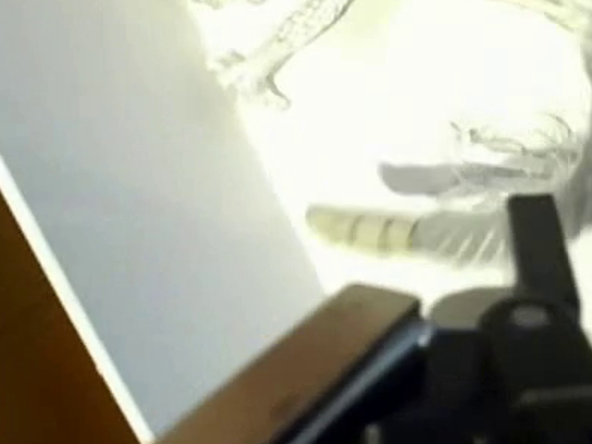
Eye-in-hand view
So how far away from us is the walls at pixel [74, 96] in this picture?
43.7cm
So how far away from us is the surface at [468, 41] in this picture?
47.1cm
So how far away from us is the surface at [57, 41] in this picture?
43.6cm
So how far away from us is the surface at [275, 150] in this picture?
52.3cm
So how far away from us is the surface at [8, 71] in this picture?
40.6cm
